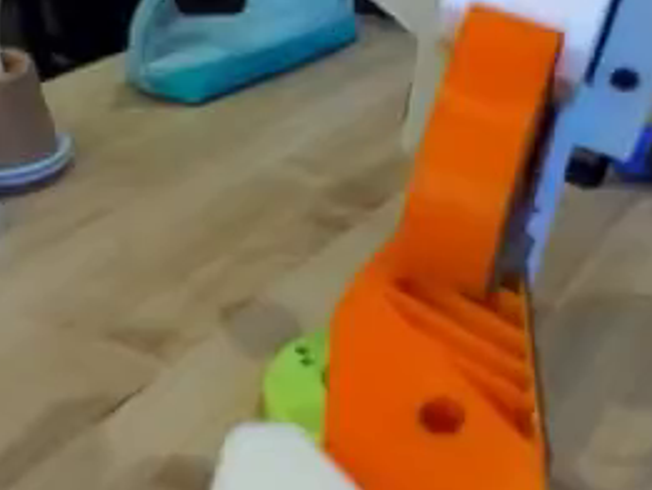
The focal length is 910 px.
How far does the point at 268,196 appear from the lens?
1.956ft

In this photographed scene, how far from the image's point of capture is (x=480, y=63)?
0.523 feet

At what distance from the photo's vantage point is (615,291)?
50.1cm

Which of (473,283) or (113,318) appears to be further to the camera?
(113,318)

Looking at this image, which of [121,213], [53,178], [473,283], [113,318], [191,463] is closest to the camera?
[473,283]

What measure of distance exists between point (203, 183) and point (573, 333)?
26.7 centimetres

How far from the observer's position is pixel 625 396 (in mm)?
423

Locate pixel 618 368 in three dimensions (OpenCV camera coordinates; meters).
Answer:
(0.147, 0.062, 0.442)

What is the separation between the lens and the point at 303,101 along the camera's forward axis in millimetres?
722

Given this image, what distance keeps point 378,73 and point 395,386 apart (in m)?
0.672

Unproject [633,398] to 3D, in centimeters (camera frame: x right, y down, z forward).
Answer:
(14.8, 7.4, 42.1)

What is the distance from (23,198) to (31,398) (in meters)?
0.195

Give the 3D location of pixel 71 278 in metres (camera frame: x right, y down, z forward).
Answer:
(-0.136, 0.020, 0.522)

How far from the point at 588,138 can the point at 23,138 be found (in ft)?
1.416

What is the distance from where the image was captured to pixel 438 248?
0.481 feet

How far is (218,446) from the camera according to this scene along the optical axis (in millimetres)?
405

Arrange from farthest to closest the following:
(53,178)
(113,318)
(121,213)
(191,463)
(53,178), (121,213), (113,318), (191,463)

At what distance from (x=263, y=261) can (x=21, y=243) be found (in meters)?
0.138

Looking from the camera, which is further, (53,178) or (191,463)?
(53,178)

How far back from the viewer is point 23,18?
2.790 meters

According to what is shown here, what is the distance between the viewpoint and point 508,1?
0.577 ft

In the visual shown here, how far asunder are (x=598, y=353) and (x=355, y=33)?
1.533 feet

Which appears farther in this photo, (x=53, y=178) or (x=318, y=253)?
(x=53, y=178)
